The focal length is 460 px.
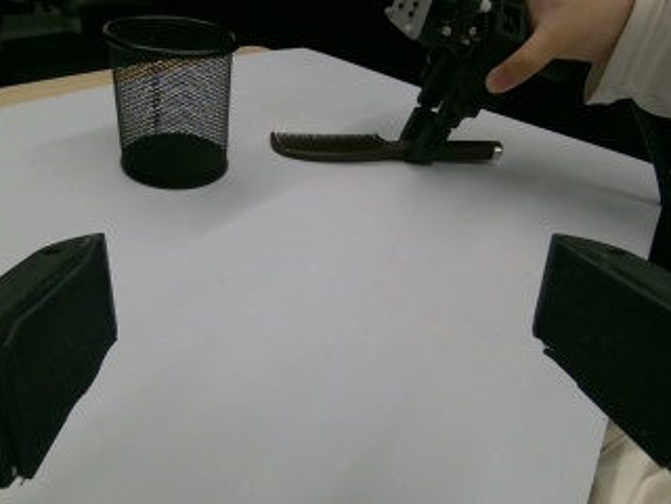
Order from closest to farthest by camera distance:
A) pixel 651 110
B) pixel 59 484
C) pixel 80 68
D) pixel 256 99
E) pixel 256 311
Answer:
pixel 59 484 < pixel 256 311 < pixel 651 110 < pixel 256 99 < pixel 80 68

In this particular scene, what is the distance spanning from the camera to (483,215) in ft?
1.240

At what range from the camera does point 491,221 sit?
1.228ft

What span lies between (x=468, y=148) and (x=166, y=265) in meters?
0.304

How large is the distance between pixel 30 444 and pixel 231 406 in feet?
0.471

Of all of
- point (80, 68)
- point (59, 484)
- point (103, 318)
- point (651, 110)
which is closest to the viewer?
point (103, 318)

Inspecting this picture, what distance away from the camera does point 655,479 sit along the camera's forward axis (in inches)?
8.21

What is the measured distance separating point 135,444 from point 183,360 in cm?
4.5

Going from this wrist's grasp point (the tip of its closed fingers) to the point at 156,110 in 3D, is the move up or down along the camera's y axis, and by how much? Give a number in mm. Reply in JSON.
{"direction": "up", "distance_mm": 95}

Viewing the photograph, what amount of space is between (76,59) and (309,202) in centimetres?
107.7

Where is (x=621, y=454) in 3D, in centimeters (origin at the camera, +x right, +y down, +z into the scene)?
(13.1, 9.3, 22.0)

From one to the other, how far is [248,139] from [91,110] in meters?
0.152

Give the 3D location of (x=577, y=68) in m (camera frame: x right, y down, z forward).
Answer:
(0.202, -0.154, 0.398)

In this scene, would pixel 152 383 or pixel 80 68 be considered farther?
pixel 80 68

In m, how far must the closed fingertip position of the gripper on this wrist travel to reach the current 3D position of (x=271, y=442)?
0.114

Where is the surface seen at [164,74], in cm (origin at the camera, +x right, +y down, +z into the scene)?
(-10.7, -11.1, 27.4)

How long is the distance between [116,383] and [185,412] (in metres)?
0.035

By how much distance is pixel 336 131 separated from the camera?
0.462 m

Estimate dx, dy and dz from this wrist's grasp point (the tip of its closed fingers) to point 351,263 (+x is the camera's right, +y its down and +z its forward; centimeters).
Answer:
(1.0, 0.6, 18.5)

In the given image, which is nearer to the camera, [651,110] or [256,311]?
[256,311]

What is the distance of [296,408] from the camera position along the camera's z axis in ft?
0.674

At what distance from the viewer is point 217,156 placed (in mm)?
337

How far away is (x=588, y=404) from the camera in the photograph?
24.2 centimetres

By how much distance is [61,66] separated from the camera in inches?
41.05

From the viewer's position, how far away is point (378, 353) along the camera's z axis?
24.2cm

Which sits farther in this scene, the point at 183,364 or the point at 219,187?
the point at 219,187

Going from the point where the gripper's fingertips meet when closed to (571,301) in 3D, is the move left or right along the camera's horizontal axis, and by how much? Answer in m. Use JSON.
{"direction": "right", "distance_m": 0.045}
